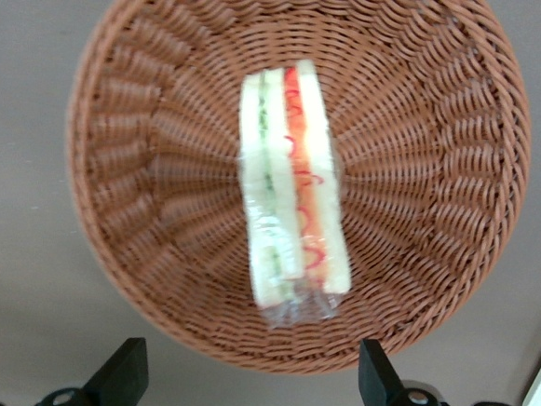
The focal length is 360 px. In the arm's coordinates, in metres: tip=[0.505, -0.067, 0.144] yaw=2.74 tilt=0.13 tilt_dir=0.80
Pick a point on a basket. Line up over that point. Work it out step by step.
Basket: pixel (430, 186)
Where the gripper would land: (275, 241)
Offset right in the image ≈ 0.117 m
Offset up in the image ≈ 0.049 m
Image right, in the arm's axes = (cos(yaw), sin(yaw)) = (cos(2.74), sin(2.74)) = (-0.920, 0.391)
Image up, in the arm's axes = (-sin(yaw), cos(yaw)) = (-0.391, -0.920)
Move = offset right × image right + offset up × image up = 0.117 × (-0.920, 0.391) + 0.049 × (-0.391, -0.920) = (-0.127, 0.001) m
New position = tip + move = (0.505, -0.067) + (-0.127, 0.001) = (0.378, -0.066) m
Length of the move = √((-0.127)² + 0.001²) = 0.127 m
Lined up before moving (within 0.02 m)? 0.127 ≥ 0.02, so no
